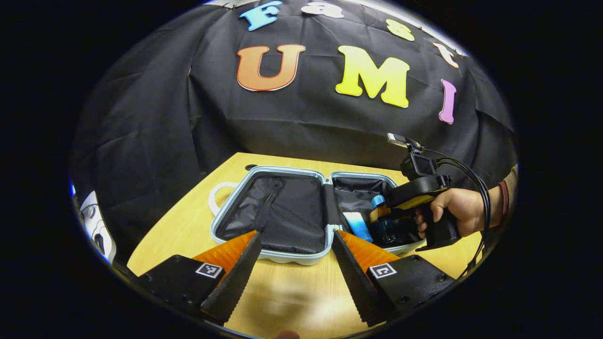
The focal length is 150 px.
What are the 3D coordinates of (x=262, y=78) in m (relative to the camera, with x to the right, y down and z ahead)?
(-0.161, -0.450, 0.507)

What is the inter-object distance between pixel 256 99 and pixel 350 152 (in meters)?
0.487

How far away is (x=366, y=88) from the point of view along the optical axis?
1.592 feet

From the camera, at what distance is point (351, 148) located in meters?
0.624

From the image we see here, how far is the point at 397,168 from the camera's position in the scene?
654 millimetres

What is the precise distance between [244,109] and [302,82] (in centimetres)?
28.0

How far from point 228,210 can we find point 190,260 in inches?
8.19

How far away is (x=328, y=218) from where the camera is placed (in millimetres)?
270

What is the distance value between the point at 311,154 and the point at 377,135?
1.023 ft

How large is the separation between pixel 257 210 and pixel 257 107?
494 millimetres

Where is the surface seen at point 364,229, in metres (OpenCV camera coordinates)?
(0.145, 0.148, 0.297)

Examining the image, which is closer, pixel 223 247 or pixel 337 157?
pixel 223 247

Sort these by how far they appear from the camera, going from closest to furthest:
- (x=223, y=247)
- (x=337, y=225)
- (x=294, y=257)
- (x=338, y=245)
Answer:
(x=223, y=247), (x=338, y=245), (x=294, y=257), (x=337, y=225)

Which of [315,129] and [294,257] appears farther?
[315,129]

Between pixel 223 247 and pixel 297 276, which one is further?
pixel 297 276

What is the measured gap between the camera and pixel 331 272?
8.36 inches

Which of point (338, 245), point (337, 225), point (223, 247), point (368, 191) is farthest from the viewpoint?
point (368, 191)

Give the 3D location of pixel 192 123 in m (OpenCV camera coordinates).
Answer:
(-0.526, -0.271, 0.560)

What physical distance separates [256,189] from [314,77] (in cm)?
52.7

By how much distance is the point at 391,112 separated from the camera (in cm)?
52.1

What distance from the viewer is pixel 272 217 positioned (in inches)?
11.18

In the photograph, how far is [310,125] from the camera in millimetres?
591

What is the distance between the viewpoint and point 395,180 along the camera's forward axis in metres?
0.567
